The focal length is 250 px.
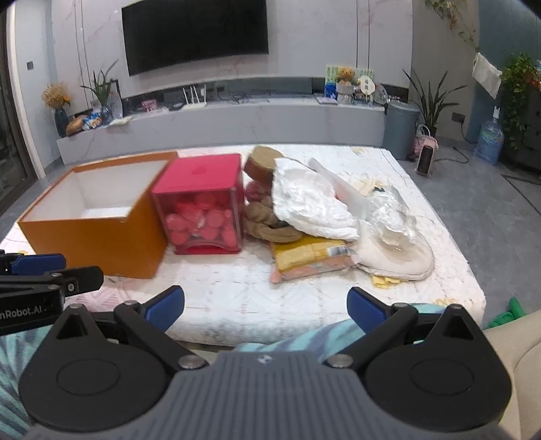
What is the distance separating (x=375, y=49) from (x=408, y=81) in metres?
0.38

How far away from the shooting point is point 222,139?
1.79m

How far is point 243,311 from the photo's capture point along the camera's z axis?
0.31 metres

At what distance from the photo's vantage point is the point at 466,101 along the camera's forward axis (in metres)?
1.50

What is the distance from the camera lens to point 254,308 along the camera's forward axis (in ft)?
1.03

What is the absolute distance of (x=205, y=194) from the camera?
314 mm

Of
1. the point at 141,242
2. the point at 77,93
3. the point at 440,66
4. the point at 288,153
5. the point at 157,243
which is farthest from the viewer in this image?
the point at 77,93

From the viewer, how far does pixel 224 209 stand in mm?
331

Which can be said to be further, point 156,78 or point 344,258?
point 156,78

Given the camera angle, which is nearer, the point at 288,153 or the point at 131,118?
the point at 288,153

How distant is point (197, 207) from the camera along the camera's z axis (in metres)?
0.33

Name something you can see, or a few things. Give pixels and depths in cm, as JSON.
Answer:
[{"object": "open orange box", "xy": [98, 244], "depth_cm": 29.1}, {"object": "grey bin", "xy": [400, 128], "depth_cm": 141.4}, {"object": "long grey TV bench", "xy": [236, 122], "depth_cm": 169.8}, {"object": "padded table", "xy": [243, 298], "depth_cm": 32.7}, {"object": "small heater", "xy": [424, 158], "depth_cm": 127.8}, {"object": "yellow packet", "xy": [307, 257], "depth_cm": 33.5}]

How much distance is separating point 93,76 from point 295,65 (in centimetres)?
179.0

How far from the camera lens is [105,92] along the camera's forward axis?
1627mm

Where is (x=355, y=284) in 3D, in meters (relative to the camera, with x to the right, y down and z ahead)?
(0.121, 0.077, 0.332)

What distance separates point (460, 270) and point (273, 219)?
31.6 cm

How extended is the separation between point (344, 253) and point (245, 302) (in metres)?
0.15

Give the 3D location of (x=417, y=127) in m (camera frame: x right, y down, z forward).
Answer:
(1.019, -0.692, 1.415)
